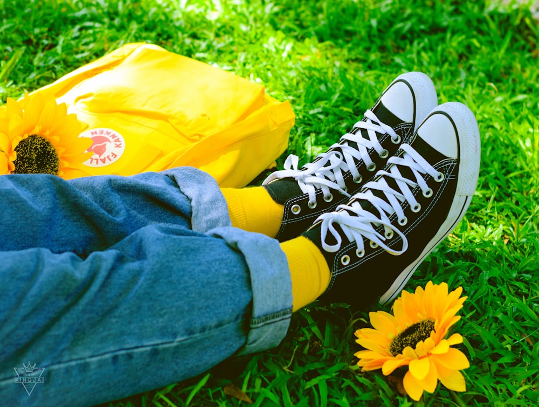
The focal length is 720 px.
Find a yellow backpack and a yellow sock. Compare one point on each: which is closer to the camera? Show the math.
Yellow backpack: pixel (173, 116), depth ~ 88.9 cm
Yellow sock: pixel (305, 270), depth ~ 72.8 cm
Comparison: 72.8 < 88.9
Answer: yellow sock
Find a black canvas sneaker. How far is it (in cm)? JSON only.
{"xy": [401, 211], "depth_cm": 79.6}
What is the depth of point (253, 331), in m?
0.67
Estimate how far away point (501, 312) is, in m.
0.80
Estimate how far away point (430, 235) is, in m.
0.81
